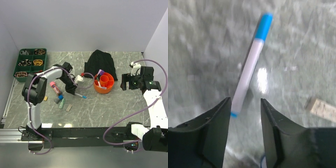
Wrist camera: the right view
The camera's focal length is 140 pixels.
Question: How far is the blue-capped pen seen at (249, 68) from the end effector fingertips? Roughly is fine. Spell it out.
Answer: Four centimetres.

